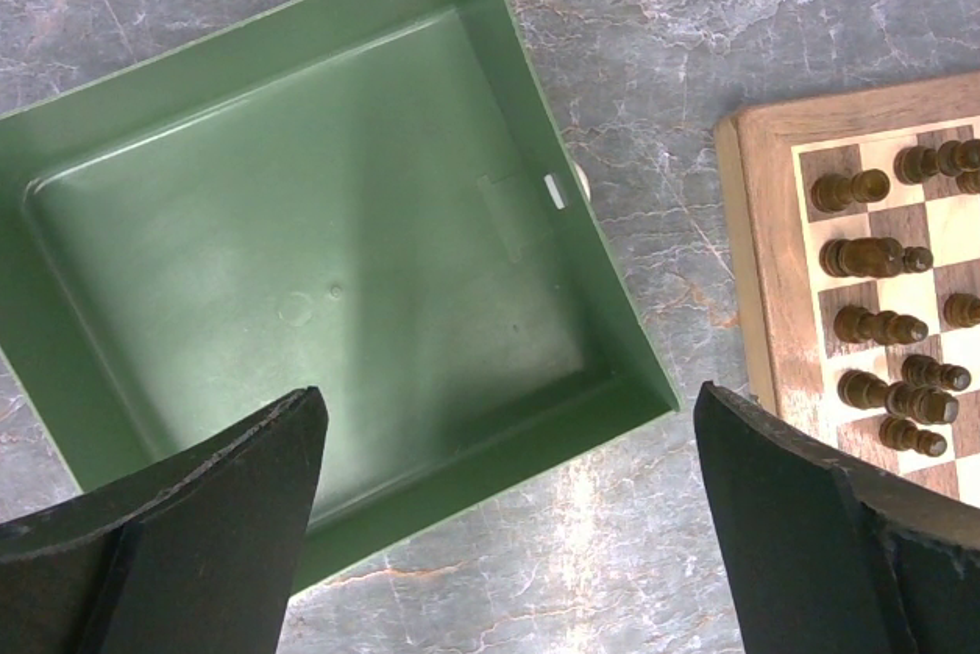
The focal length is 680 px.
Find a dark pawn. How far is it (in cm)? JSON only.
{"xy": [885, 327], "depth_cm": 27.4}
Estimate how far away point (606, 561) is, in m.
0.313
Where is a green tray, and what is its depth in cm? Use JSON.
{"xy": [256, 223], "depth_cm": 27.5}
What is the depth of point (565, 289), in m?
0.298
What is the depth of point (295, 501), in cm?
12.7
